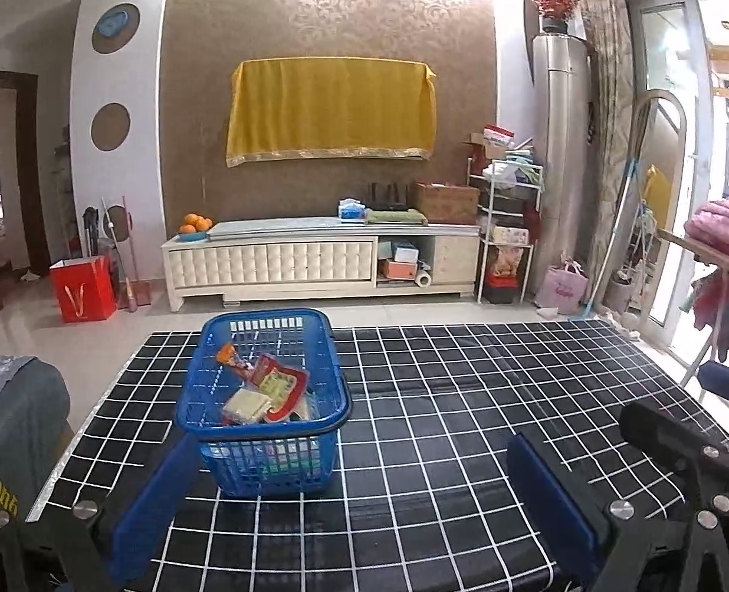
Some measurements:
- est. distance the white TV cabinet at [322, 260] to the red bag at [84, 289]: 139 cm
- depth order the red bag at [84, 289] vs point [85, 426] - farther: the red bag at [84, 289]
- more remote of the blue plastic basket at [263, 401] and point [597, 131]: point [597, 131]
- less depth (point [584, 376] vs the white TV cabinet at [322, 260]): point [584, 376]
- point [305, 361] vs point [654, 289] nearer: point [305, 361]
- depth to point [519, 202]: 185 cm
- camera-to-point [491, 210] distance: 185 cm
